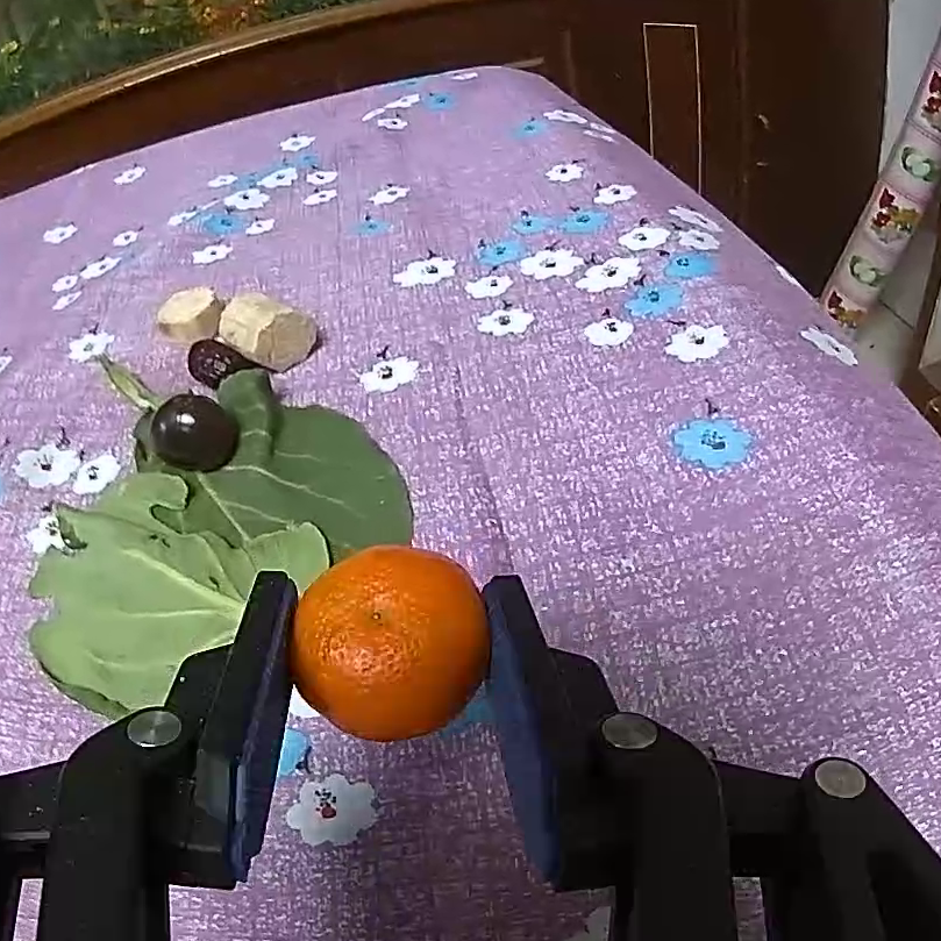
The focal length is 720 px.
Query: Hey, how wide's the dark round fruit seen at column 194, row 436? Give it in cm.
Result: Around 3.1 cm across.
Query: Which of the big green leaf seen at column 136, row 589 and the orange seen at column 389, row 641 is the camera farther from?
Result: It would be the big green leaf.
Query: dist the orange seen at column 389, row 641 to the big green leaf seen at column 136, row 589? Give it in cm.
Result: Approximately 11.7 cm.
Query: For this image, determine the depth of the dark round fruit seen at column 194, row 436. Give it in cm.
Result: It's roughly 23.2 cm from the lens.
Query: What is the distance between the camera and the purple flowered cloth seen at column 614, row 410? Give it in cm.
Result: It's 22.0 cm away.
